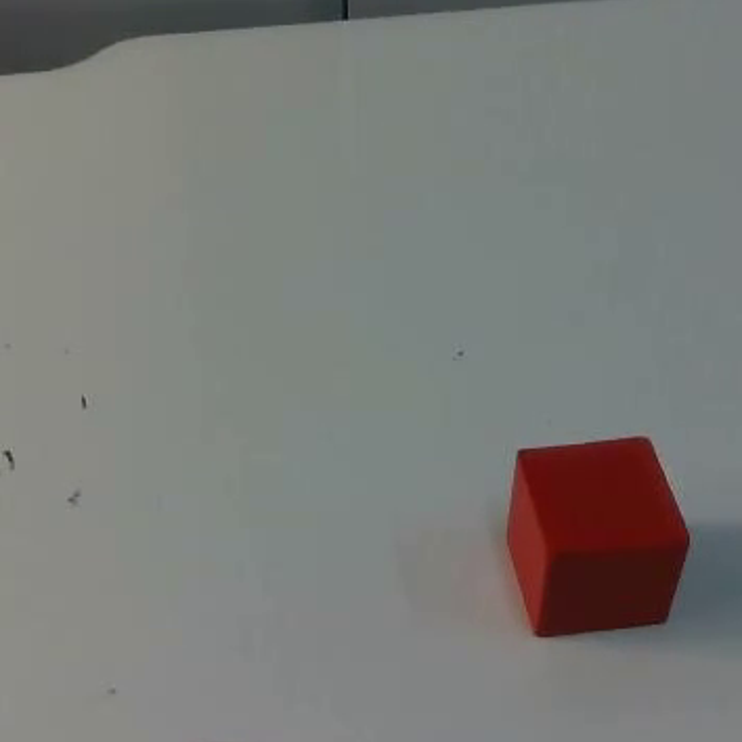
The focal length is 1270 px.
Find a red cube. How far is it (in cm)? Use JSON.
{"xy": [600, 535], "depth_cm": 42.8}
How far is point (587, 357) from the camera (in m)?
0.560
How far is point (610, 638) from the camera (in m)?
0.463
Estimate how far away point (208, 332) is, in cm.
57.8
